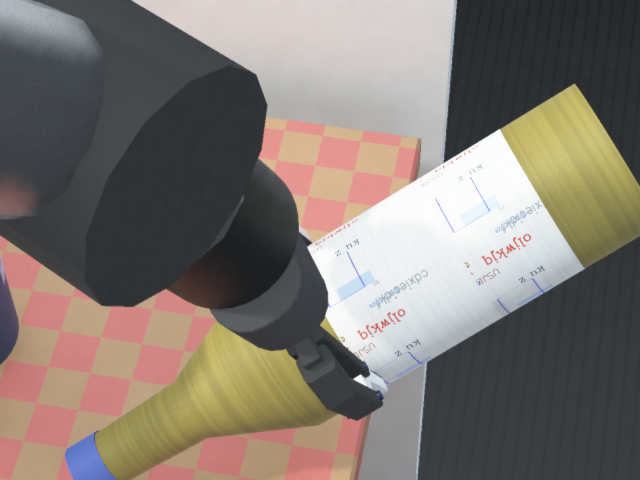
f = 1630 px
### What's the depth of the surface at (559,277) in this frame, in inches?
29.4 inches

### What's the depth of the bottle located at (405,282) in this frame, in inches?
29.0 inches

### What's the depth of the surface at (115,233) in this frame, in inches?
19.5 inches

